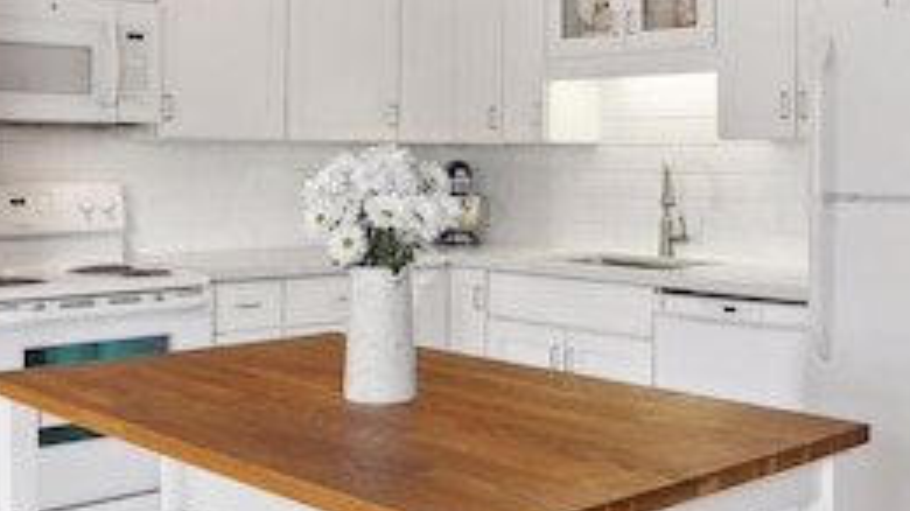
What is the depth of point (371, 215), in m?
1.949
